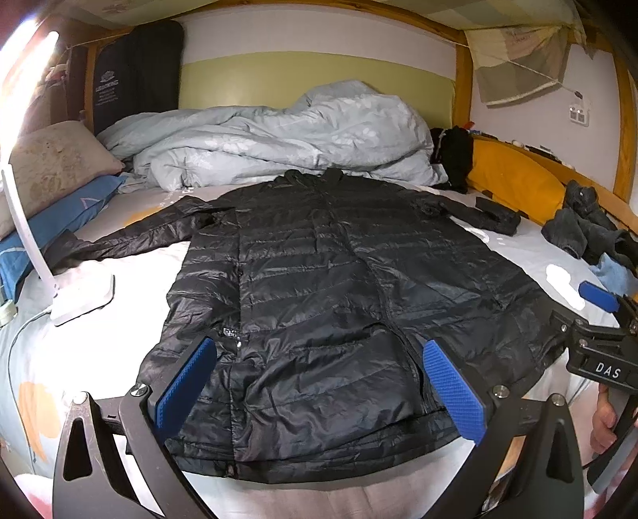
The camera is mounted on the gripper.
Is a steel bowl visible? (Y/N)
N
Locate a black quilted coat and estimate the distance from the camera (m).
(339, 288), 0.284 metres
